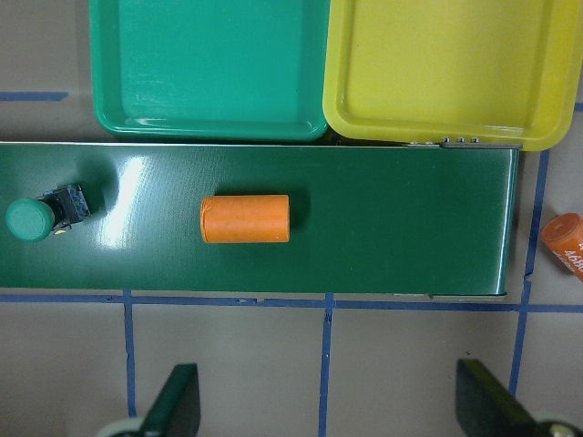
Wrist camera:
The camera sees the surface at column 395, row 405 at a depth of 21.2 inches.
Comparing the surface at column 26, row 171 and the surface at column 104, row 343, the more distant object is the surface at column 104, row 343.
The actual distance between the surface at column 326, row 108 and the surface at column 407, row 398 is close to 14.6 inches.
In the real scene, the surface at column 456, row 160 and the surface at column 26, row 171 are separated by 16.7 inches, point to point.
